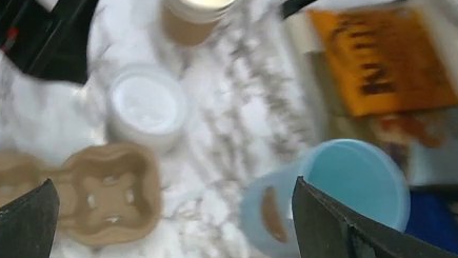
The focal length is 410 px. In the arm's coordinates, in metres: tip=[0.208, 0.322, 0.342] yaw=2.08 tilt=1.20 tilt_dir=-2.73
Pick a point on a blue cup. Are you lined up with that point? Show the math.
Blue cup: at (354, 172)
Spot straight below the gripper: (112, 250)
Gap right in the image ≈ 0.232 m
Gap up in the image ≈ 0.072 m
Image right, in the arm's axes = (cos(yaw), sin(yaw)) = (cos(2.08), sin(2.08)) = (-0.487, 0.873)
Image up, in the arm's axes = (-sin(yaw), cos(yaw)) = (-0.873, -0.487)
Move = gap right × image right + gap up × image up = 0.232 × (-0.487, 0.873) + 0.072 × (-0.873, -0.487) = (-0.176, 0.167) m
New position = tip + move = (0.208, 0.322) + (-0.176, 0.167) = (0.032, 0.489) m
Length of the move = √((-0.176)² + 0.167²) = 0.243 m
Lined up (within 0.02 m)? 0.243 ≥ 0.02, so no
